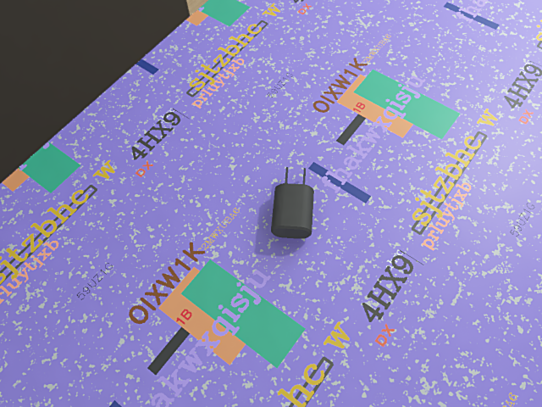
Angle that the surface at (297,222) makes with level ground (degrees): 2
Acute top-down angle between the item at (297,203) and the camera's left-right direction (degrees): 85
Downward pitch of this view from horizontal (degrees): 62
